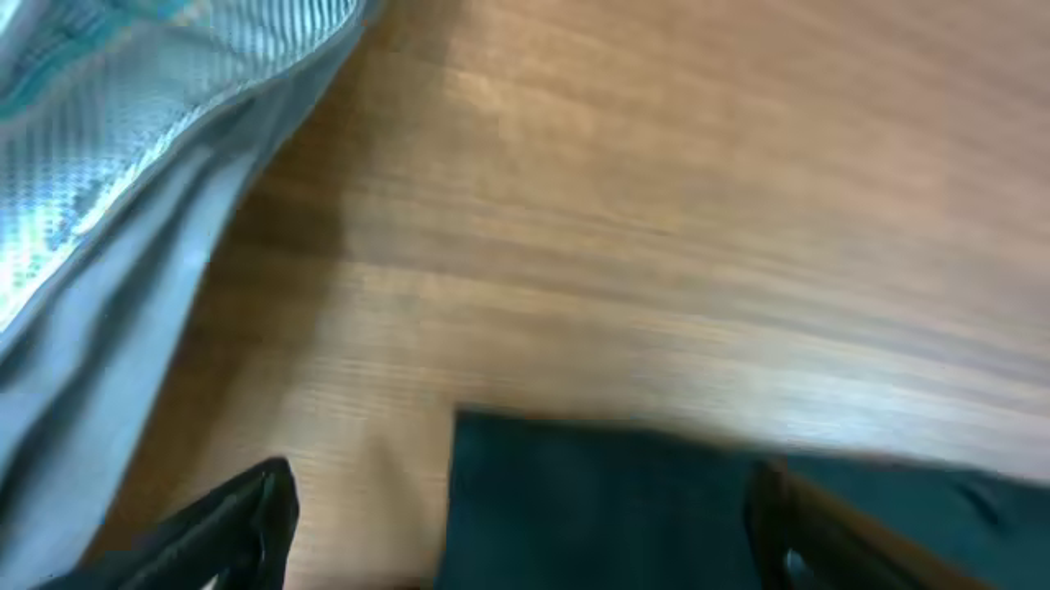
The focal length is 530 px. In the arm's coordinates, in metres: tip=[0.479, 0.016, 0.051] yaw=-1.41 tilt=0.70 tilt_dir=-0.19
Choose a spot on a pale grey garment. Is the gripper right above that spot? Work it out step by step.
Pale grey garment: at (86, 361)
Spot straight below the gripper: (463, 451)
Gap right in the image ≈ -0.072 m
Gap up in the image ≈ 0.021 m
Image right, in the arm's axes = (cos(yaw), sin(yaw)) = (cos(-1.41), sin(-1.41)) = (0.160, -0.987)
Image up, in the arm's axes = (-sin(yaw), cos(yaw)) = (0.987, 0.160)
Move = gap right × image right + gap up × image up = -0.072 × (0.160, -0.987) + 0.021 × (0.987, 0.160) = (0.009, 0.074) m
Target = tip + move = (0.479, 0.016) + (0.009, 0.074) = (0.488, 0.090) m
Distance to move = √(0.009² + 0.074²) = 0.075 m
Lined up (within 0.02 m)? 0.075 ≥ 0.02, so no
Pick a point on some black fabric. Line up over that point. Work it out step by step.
Black fabric: at (593, 507)
Spot straight below the gripper: (463, 451)
Gap right in the image ≈ 0.041 m
Gap up in the image ≈ -0.018 m
Image right, in the arm's axes = (cos(yaw), sin(yaw)) = (cos(-1.41), sin(-1.41)) = (0.160, -0.987)
Image up, in the arm's axes = (-sin(yaw), cos(yaw)) = (0.987, 0.160)
Move = gap right × image right + gap up × image up = 0.041 × (0.160, -0.987) + (-0.018) × (0.987, 0.160) = (-0.011, -0.043) m
Target = tip + move = (0.479, 0.016) + (-0.011, -0.043) = (0.468, -0.027) m
Distance to move = √((-0.011)² + (-0.043)²) = 0.044 m
Lined up already (within 0.02 m)? 0.044 ≥ 0.02, so no
